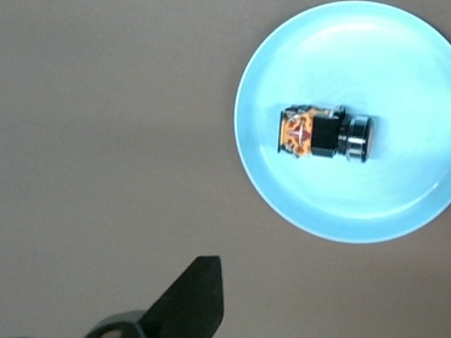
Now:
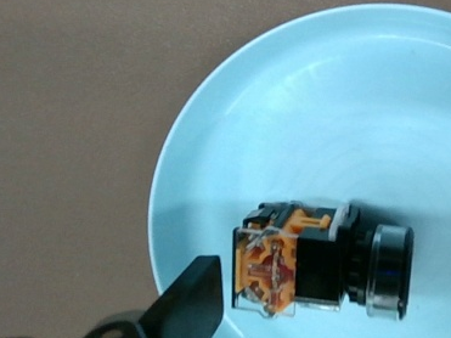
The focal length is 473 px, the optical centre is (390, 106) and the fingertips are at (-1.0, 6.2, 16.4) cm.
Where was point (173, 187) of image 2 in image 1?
[248, 94]
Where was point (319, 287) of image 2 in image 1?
[323, 142]
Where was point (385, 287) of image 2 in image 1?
[355, 145]
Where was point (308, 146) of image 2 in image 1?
[319, 74]
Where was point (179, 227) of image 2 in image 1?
[250, 115]
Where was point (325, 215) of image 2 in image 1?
[326, 110]
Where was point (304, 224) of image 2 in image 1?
[316, 112]
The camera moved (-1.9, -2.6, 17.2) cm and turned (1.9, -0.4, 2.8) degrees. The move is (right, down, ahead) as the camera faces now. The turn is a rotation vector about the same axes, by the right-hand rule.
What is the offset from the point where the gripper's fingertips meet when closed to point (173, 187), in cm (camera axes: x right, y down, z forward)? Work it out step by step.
In image 1: (248, 94)
Lens distortion: small
Without the rotation = (248, 94) rotated by (-1.9, 0.4, -2.8) degrees = (252, 117)
Disparity in x = 252 - 173 = 79 px
Pixels from centre = 252 - 390 = -138 px
Depth = (focal length · move right - pixels from centre · move ahead) / disparity = (473 · (-1.9) - (-138) · 17.2) / 79 = (-898.7 - (-2373.6)) / 79 = 1474.9 / 79 = 18.7 cm
Right of the camera = (x - centre x) · depth / focal length = (173 - 390) · 18.7 / 473 = -8.6 cm
Down from the camera = (y - centre y) · depth / focal length = (187 - 106) · 18.7 / 473 = 3.2 cm
Offset = (right, down, depth) - fingertips = (-8.6, 3.2, 18.7) - (-1.0, 6.2, 16.4) = (-7.6, -3.0, 2.3) cm
Between the fingers? no
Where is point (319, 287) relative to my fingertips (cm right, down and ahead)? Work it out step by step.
In image 1: (323, 142)
Lens distortion: small
Without the rotation = (323, 142) rotated by (-1.9, 0.4, -2.8) degrees = (328, 161)
Disparity in y = 161 - 287 = -126 px
Pixels from centre = 161 - 106 = 55 px
Depth = (focal length · move down - pixels from centre · move ahead) / disparity = (473 · (-2.6) - 55 · 17.2) / (-126) = (-1229.8 - 946) / (-126) = -2175.8 / (-126) = 17.3 cm
Right of the camera = (x - centre x) · depth / focal length = (319 - 390) · 17.3 / 473 = -2.6 cm
Down from the camera = (y - centre y) · depth / focal length = (287 - 106) · 17.3 / 473 = 6.6 cm
Offset = (right, down, depth) - fingertips = (-2.6, 6.6, 17.3) - (-1.0, 6.2, 16.4) = (-1.6, 0.4, 0.9) cm
Between the fingers? maybe
